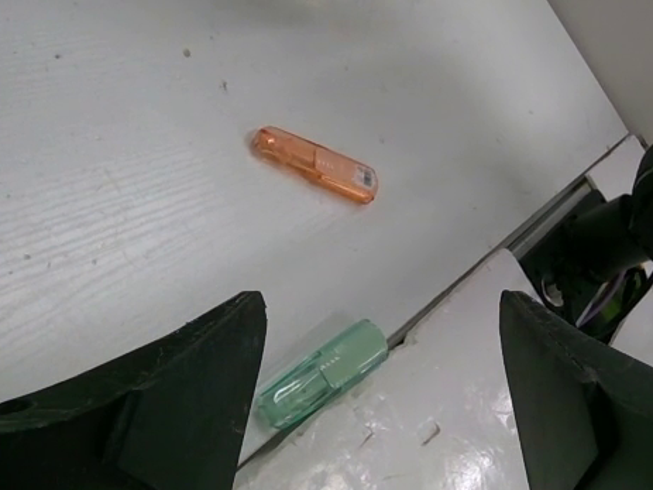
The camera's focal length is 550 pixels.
Does the slim orange stick at [313, 165] surpass 5 centimeters in width? True or false?

false

Figure out whether the flat white worktop at [86, 52] or the slim orange stick at [313, 165] is nearer the camera.

the flat white worktop

Give me the direct distance from the slim orange stick at [313, 165] to the flat white worktop at [86, 52]. I need it in cm.

roughly 13.3 centimeters

longest dimension the slim orange stick at [313, 165]
I need it in cm.

roughly 8.6 centimeters

